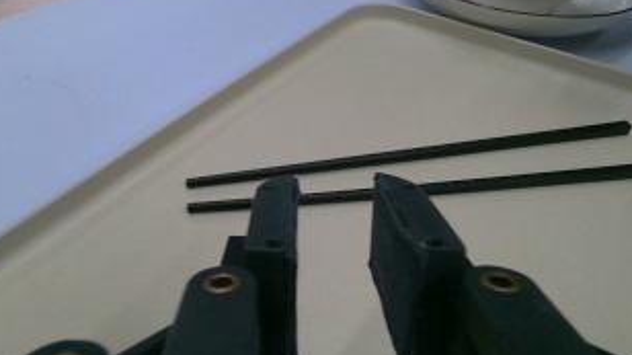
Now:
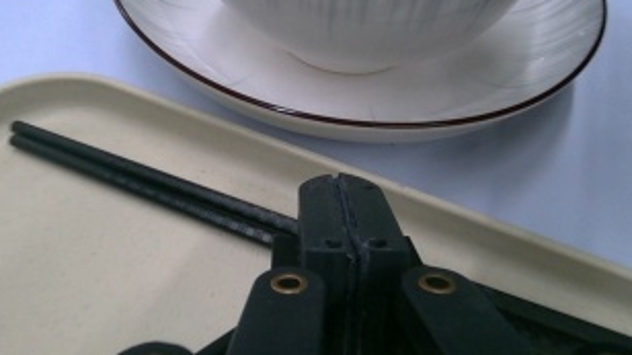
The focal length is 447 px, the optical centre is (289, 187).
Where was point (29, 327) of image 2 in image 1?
[382, 72]
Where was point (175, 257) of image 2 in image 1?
[436, 63]
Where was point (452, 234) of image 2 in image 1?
[561, 68]
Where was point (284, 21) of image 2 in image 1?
out of view
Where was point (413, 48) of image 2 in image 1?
out of view
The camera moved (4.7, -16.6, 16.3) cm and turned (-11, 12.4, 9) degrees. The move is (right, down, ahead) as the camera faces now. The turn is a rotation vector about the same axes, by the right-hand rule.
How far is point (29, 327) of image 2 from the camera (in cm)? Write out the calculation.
In image 1: (382, 72)
Lens distortion: small
Without the rotation = (382, 72) rotated by (11, -12.4, -9) degrees = (260, -29)
Parallax in y = -29 − 327 = -356 px
Pixels from centre = -29 − 187 = -216 px
Depth = (focal length × move down − pixels from centre × move ahead) ÷ parallax = (447 × (-16.6) − (-216) × 16.3) ÷ (-356) = (-7420.2 − (-3520.8)) ÷ (-356) = -3899.4 ÷ (-356) = 11.0 cm
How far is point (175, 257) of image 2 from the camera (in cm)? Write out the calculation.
In image 1: (436, 63)
Lens distortion: small
Without the rotation = (436, 63) rotated by (11, -12.4, -9) degrees = (313, -43)
Parallax in y = -43 − 257 = -300 px
Pixels from centre = -43 − 187 = -230 px
Depth = (focal length × move down − pixels from centre × move ahead) ÷ parallax = (447 × (-16.6) − (-230) × 16.3) ÷ (-300) = (-7420.2 − (-3749)) ÷ (-300) = -3671.2 ÷ (-300) = 12.2 cm
